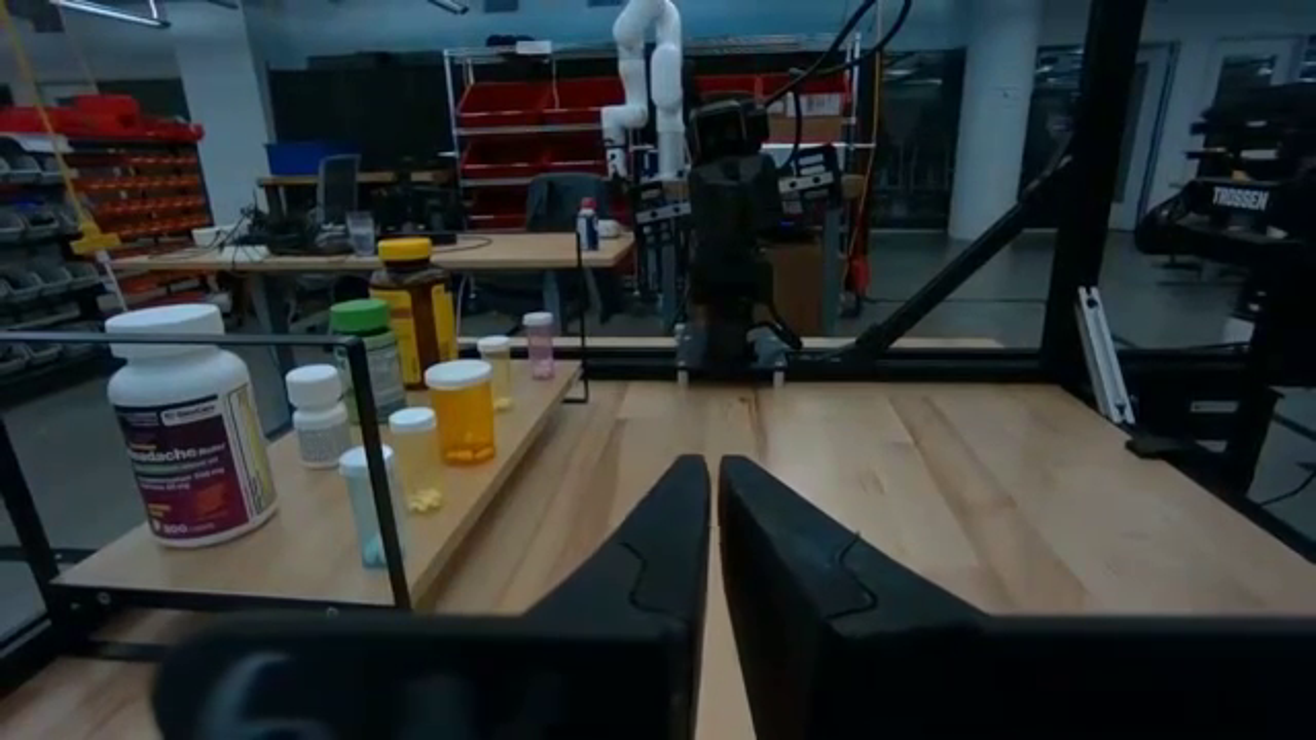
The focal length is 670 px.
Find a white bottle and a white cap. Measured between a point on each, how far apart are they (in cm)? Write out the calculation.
White bottle: at (313, 381), depth: about 45.2 cm
White cap: at (449, 377), depth: about 45.1 cm
Gap in the image plane: about 9.4 cm
Depth gap = 45.2 - 45.1 = 0.1 cm
Total distance = sqrt(gap in the image plane^2 + depth gap^2) = sqrt(9.4^2 + 0.1^2) = 9.4 cm
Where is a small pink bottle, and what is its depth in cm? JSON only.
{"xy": [537, 321], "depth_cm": 63.3}
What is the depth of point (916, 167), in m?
5.13
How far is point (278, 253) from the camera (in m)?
2.40
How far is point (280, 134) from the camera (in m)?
4.55
